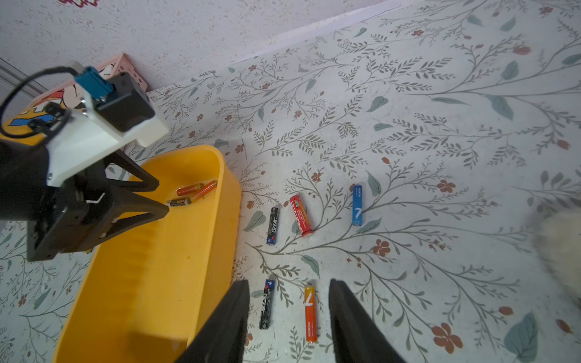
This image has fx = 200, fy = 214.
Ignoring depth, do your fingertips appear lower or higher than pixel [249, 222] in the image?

Lower.

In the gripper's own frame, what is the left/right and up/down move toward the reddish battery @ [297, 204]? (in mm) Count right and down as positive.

(10, 47)

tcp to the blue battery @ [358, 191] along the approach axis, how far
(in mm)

137

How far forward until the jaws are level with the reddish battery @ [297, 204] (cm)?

14.1

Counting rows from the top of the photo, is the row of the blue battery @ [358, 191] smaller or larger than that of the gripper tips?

Smaller.

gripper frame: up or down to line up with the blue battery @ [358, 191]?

down

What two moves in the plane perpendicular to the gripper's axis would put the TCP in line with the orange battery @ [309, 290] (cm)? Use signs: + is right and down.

(2.1, 9.7)

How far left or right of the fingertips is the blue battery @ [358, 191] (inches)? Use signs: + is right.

3.0

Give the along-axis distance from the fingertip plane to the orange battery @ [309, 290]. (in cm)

7.2

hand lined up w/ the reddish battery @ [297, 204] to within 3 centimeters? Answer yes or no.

No.

